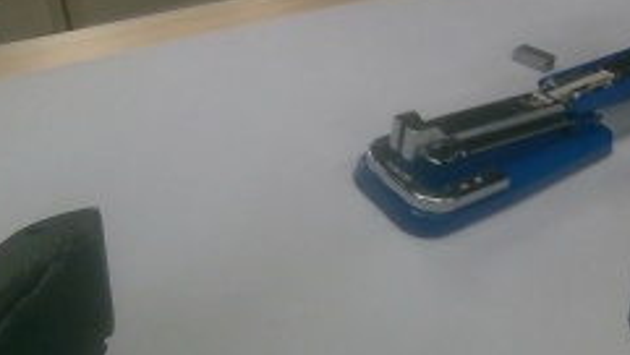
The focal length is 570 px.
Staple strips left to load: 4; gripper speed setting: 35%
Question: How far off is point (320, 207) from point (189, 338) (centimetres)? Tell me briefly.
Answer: The distance of point (189, 338) from point (320, 207) is about 8.5 centimetres.

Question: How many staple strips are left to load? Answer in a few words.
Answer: 4 staple strips

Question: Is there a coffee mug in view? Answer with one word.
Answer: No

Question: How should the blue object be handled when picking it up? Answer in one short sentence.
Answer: Grip it by its blue base and take care that the open top doesn't swing.

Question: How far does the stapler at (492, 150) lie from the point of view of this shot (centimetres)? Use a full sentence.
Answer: The stapler at (492, 150) appears at a camera distance of 25.2 centimetres.

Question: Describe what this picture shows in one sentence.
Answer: An opened blue and silver stapler lies on a white surface with a small grey metallic block near it, and a dark gripper finger shows at the lower left.

